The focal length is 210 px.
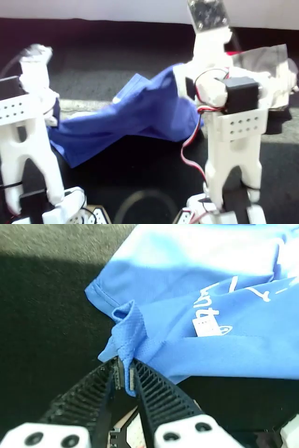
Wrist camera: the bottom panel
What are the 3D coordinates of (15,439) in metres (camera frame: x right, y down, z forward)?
(-0.042, 0.035, 0.069)

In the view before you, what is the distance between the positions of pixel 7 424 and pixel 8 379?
0.072 metres

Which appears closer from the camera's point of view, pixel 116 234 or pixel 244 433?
pixel 116 234

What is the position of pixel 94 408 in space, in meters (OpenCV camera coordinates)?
(-0.021, 0.032, 0.090)

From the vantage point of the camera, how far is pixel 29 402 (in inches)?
10.83

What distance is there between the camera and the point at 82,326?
0.234m

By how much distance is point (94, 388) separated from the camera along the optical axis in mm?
102

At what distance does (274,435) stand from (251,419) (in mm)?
41

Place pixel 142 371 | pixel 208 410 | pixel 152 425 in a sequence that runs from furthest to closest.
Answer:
pixel 208 410 → pixel 142 371 → pixel 152 425

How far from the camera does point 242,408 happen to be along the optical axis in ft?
0.912

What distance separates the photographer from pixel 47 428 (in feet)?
0.242

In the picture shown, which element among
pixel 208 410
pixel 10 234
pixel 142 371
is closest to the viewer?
pixel 142 371

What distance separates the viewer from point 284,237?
0.683 feet

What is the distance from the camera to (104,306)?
22.3 centimetres

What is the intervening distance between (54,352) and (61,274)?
89 mm

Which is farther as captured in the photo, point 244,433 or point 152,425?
point 244,433

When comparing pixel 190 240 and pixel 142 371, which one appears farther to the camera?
pixel 190 240

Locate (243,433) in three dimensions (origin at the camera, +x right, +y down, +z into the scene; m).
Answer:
(0.135, 0.137, 0.291)

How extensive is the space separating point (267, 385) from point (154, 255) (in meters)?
0.209

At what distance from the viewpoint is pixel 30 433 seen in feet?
0.234

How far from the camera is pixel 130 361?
130 millimetres

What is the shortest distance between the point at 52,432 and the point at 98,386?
35mm

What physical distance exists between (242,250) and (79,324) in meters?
0.185
